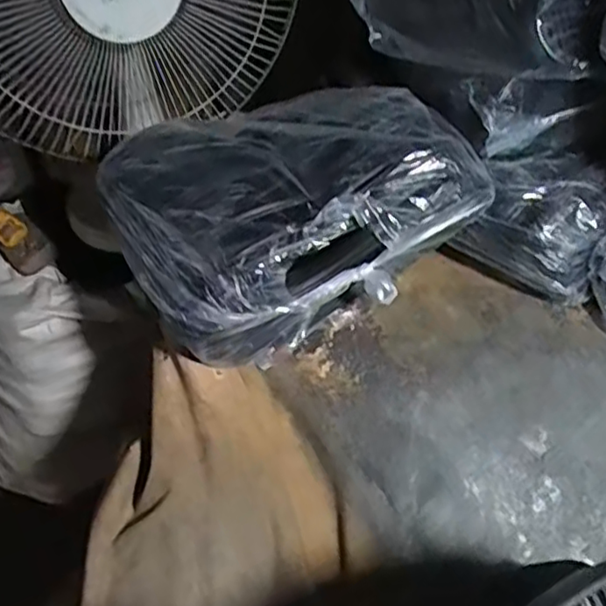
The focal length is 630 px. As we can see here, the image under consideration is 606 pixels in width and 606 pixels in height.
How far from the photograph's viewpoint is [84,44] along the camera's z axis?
0.59 metres

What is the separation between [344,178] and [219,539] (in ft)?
0.94

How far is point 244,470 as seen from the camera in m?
0.48

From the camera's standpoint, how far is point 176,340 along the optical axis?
552 millimetres

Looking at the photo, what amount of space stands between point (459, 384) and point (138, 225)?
0.30 meters

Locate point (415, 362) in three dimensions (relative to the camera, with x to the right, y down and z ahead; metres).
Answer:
(0.094, 0.050, 0.531)

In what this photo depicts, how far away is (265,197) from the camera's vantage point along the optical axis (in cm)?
54.5

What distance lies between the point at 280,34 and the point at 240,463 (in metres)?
0.49

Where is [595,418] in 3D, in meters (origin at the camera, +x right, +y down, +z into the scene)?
(0.226, 0.089, 0.489)

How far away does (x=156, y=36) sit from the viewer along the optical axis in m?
0.62

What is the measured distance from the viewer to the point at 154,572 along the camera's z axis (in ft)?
1.41

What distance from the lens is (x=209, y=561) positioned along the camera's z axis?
0.42m

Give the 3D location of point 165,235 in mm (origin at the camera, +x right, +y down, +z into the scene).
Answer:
(-115, -57, 533)

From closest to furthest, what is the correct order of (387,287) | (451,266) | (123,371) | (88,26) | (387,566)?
(387,566)
(387,287)
(88,26)
(451,266)
(123,371)

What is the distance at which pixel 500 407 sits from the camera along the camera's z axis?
0.50 meters

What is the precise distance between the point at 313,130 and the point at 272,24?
23.2 centimetres

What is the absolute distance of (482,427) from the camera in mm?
488

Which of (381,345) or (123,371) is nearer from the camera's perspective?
(381,345)

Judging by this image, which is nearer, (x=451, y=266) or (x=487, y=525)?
(x=487, y=525)

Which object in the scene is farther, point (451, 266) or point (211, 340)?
point (451, 266)

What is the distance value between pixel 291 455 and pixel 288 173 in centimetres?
23.6

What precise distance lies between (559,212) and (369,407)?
22.0 centimetres

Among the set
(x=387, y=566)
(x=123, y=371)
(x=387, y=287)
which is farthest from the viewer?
(x=123, y=371)
